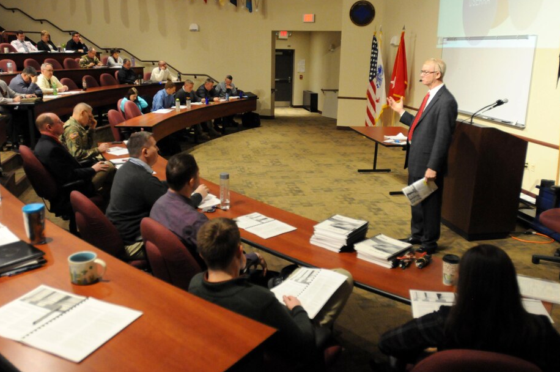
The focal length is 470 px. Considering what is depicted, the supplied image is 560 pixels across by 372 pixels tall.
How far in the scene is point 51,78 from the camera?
292 inches

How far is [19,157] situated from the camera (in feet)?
20.5

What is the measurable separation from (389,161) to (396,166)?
36 centimetres

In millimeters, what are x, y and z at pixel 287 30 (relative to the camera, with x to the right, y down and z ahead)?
(182, -4050, 12185)

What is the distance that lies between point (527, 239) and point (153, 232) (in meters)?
3.69

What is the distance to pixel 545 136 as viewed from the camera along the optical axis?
506 cm

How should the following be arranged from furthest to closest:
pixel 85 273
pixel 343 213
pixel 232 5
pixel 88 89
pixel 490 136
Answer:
1. pixel 232 5
2. pixel 88 89
3. pixel 343 213
4. pixel 490 136
5. pixel 85 273

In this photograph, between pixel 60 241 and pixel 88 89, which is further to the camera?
pixel 88 89

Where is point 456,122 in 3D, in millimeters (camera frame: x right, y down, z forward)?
(1533, -551, 4121)

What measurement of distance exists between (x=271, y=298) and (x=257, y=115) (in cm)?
960

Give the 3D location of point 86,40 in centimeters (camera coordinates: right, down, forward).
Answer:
(-509, -382, 1213)

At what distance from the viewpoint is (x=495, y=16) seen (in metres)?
5.81

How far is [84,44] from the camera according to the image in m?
11.9

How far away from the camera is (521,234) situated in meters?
4.62

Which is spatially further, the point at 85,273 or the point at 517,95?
the point at 517,95

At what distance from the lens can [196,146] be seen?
857 cm

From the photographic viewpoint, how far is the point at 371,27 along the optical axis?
410 inches

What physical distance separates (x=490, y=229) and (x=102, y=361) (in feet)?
12.9

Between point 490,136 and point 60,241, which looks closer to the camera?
point 60,241

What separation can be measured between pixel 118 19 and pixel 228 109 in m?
4.76

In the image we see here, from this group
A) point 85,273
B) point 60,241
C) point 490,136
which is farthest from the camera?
point 490,136

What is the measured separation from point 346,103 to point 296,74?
426 cm

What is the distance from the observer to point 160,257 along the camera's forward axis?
2.34 meters
